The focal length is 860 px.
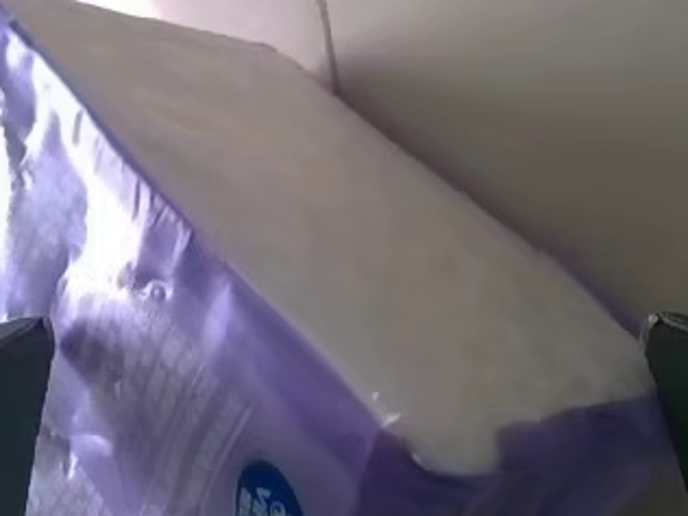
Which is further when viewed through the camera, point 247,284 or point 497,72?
point 497,72

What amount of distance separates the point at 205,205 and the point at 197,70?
1.55 inches

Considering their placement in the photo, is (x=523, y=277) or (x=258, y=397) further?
(x=523, y=277)

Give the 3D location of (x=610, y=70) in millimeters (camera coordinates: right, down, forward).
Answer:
(32, -23, 109)

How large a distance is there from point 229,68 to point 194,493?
6.3cm

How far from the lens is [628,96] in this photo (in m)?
0.108

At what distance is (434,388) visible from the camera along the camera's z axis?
0.075 meters

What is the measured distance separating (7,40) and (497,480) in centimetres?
7.9

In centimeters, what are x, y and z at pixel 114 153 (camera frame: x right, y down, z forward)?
(-2.5, -1.1, 9.1)

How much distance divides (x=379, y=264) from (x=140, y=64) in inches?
1.79

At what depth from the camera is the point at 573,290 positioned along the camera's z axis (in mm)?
110

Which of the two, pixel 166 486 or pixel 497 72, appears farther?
pixel 497 72

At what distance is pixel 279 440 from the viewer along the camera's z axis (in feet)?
0.241

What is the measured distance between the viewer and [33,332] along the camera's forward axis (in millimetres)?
97

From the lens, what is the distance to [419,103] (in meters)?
0.131

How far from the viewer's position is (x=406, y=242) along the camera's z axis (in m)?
0.102

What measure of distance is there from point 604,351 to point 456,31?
5.3 centimetres

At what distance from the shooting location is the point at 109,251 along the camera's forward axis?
9.3cm

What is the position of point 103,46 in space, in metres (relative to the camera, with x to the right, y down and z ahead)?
(-0.032, -0.028, 0.113)

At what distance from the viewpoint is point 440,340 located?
0.275 feet
